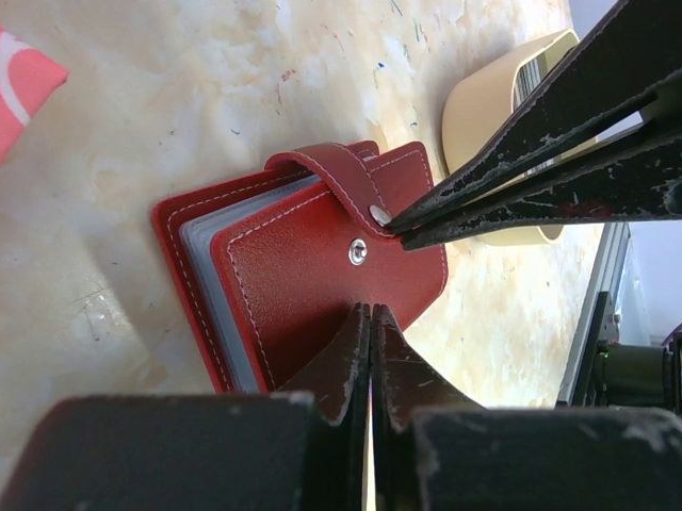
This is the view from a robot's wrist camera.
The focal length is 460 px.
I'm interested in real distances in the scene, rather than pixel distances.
The distance from the point at x=18, y=265 to the point at x=161, y=167 is 4.3cm.
The distance from the point at x=633, y=104 to the point at x=117, y=99 is 12.0cm.
The distance from the point at x=323, y=197 to the point at x=38, y=367 is 8.2cm.
